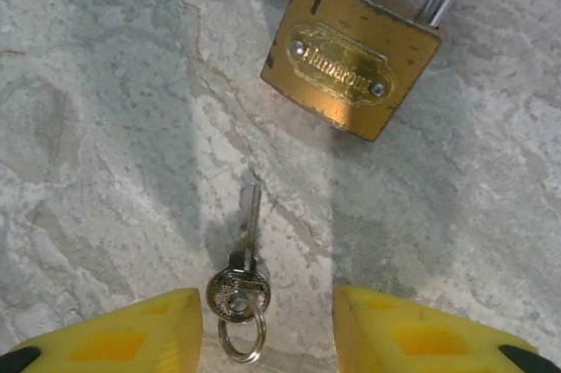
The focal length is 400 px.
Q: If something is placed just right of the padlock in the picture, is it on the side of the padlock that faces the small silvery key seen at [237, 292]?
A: no
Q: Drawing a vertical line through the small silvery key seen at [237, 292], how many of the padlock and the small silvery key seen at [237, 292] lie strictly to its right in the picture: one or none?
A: one
